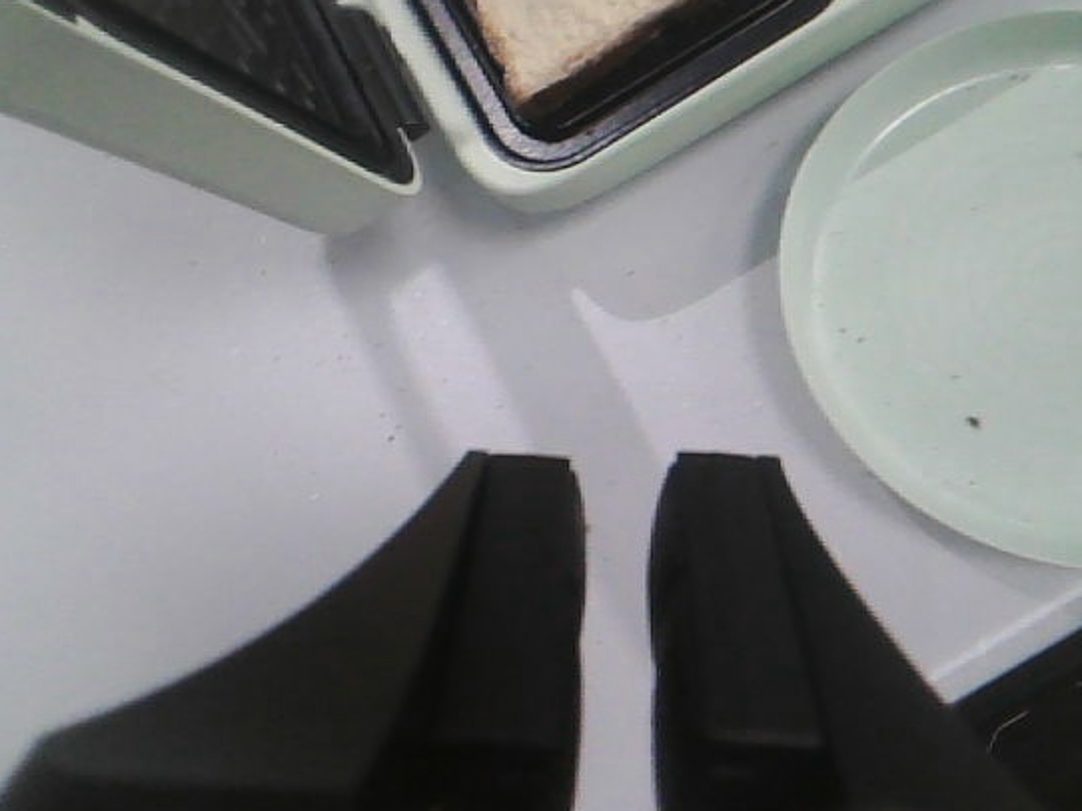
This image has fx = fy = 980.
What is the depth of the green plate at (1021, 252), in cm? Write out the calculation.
Real size ≈ 17.8 cm
Opposite edges: (1019, 18), (1019, 552)
Size in the image = 552 - 18 = 534 px
Distance from the camera = focal length × real size / size in the image = 980 × 17.8 / 534 = 32.7 cm
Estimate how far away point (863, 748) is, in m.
0.07
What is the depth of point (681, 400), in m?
0.35
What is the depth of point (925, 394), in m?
0.33
